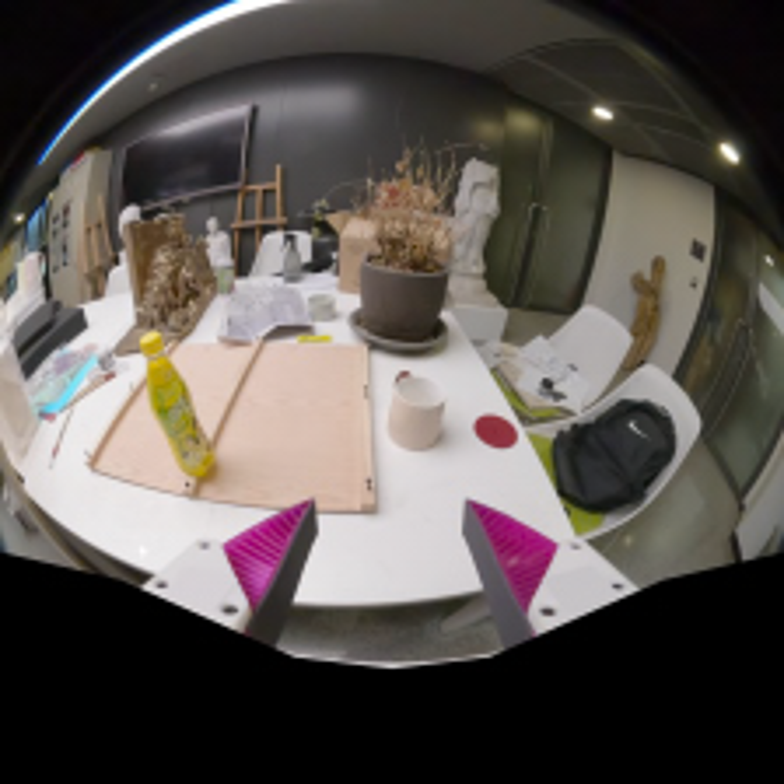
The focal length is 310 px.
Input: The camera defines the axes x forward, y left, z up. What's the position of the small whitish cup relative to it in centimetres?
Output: [46.6, -3.9, -3.1]
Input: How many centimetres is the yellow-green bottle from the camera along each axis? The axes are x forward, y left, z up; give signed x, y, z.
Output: [31.4, 27.1, -2.1]
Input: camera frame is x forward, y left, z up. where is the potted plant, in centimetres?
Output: [70.2, -3.7, 29.9]
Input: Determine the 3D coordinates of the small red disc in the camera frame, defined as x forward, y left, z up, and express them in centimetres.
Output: [56.9, -20.0, -8.0]
